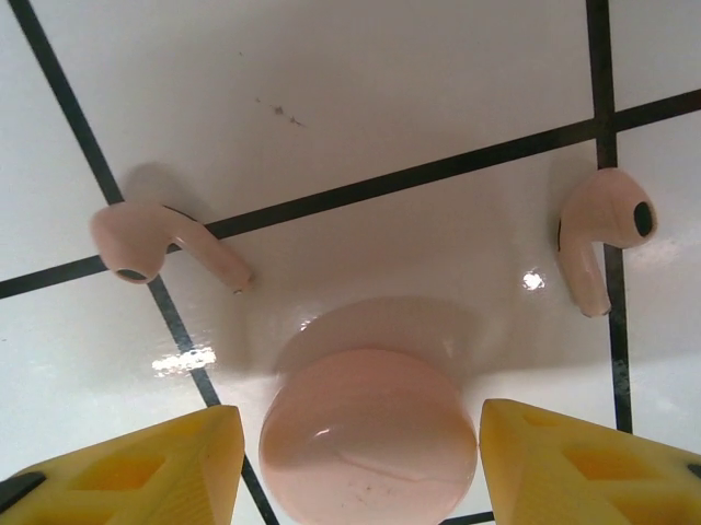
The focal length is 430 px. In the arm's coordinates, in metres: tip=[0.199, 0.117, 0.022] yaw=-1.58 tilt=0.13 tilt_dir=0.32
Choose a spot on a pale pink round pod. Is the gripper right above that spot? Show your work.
Pale pink round pod: at (368, 442)
Going straight down, the gripper lands at: (359, 426)
Gap right in the picture: about 0.002 m
Gap up in the picture: about 0.000 m
Picture right, in the arm's axes = (cos(yaw), sin(yaw)) = (cos(-1.58), sin(-1.58)) = (-0.009, -1.000)
Picture up, in the arm's axes = (-sin(yaw), cos(yaw)) = (1.000, -0.009)
Move = gap right * picture right + gap up * picture up = 0.002 * (-0.009, -1.000) + 0.000 * (1.000, -0.009) = (0.000, -0.002) m
Goal = tip + move = (0.199, 0.117) + (0.000, -0.002) = (0.199, 0.115) m
Distance to move = sqrt(0.000^2 + (-0.002)^2) = 0.002 m
Lined up (within 0.02 m)? 0.002 < 0.02, so yes
